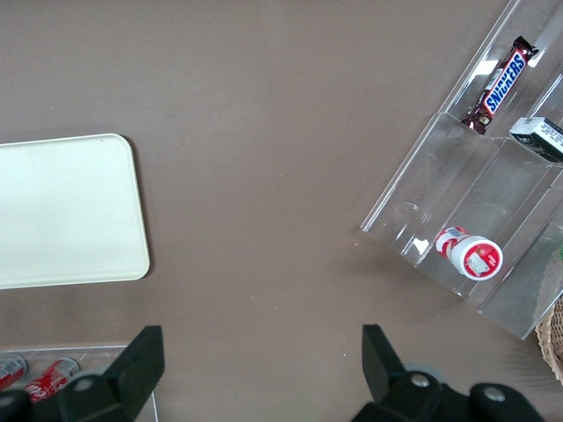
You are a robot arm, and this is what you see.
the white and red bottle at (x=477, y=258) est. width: 5 centimetres
